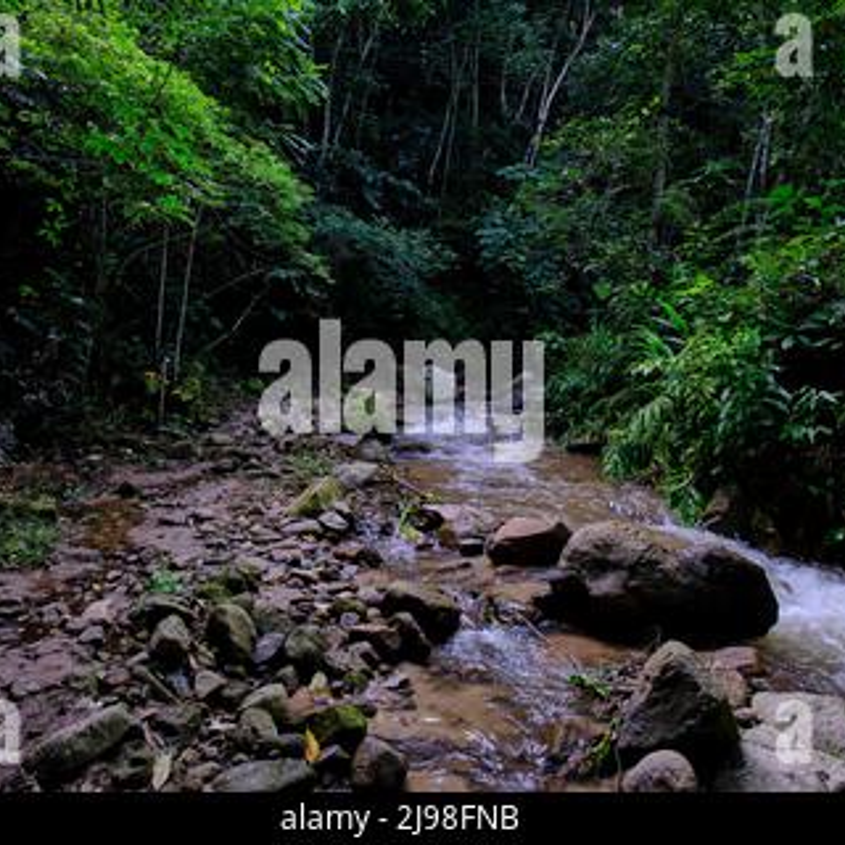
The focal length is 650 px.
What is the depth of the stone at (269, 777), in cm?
211.9
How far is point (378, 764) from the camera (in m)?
2.23
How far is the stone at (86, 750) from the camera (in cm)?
216.1
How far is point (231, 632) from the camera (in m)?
2.93
